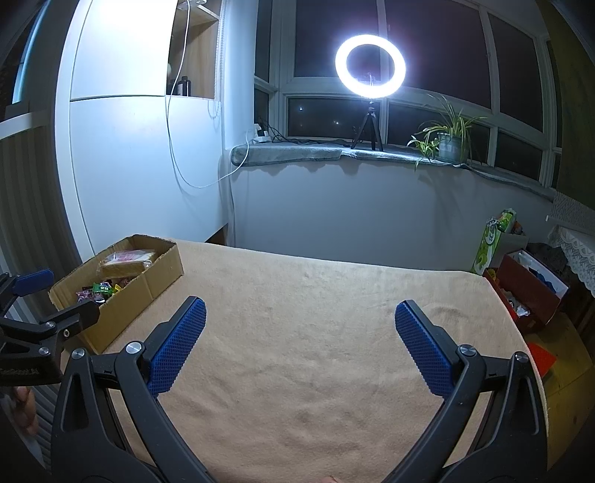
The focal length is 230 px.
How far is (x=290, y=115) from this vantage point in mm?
1468

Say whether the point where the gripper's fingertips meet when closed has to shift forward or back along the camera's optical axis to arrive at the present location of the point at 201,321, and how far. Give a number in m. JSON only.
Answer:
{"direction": "back", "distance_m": 0.035}

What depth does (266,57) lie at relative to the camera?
120.1 cm

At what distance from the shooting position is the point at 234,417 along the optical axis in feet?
0.578

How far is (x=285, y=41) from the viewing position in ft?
3.904

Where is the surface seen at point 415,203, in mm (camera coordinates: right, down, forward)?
(436, -117, 773)

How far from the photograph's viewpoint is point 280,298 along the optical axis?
0.366 m

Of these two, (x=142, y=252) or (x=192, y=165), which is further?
(x=192, y=165)

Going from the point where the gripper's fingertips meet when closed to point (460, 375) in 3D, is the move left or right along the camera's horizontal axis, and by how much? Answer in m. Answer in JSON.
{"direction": "right", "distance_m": 0.052}

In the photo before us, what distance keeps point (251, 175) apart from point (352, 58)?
0.615 m

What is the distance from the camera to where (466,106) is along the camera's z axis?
111.7 cm

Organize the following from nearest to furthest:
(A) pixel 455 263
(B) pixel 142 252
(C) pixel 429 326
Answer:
(C) pixel 429 326 → (B) pixel 142 252 → (A) pixel 455 263

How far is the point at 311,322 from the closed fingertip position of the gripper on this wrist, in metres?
0.209

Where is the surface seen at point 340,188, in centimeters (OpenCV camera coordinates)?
(15.5, -16.8, 81.6)

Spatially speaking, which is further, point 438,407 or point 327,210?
point 327,210

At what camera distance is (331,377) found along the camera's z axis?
229mm

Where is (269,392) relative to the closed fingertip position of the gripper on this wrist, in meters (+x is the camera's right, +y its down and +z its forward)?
(-0.033, 0.140, 0.080)

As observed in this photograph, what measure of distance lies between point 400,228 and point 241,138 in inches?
31.05

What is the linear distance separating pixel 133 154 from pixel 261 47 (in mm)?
1238

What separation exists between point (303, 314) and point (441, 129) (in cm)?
80.1

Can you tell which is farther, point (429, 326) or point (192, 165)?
point (192, 165)

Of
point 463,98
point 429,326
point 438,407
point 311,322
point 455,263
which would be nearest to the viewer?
point 429,326

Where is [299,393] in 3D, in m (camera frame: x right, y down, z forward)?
(0.001, 0.177, 0.210)

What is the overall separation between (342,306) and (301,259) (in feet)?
0.511

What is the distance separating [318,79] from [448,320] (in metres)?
1.558

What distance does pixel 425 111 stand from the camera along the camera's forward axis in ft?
4.020

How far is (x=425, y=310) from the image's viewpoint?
12.71 inches
